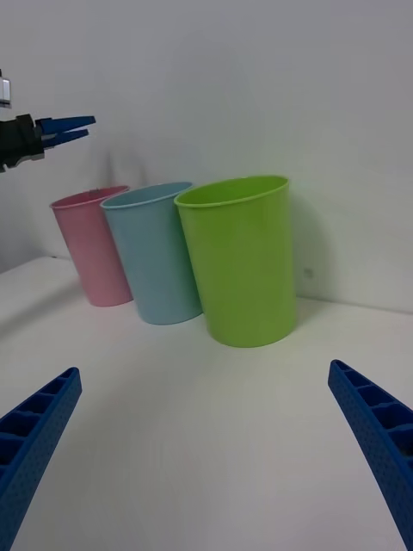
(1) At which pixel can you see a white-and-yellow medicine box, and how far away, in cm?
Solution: Not visible
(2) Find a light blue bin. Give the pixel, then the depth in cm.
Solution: [156, 253], 54 cm
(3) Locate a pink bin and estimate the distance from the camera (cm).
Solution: [90, 250], 66 cm
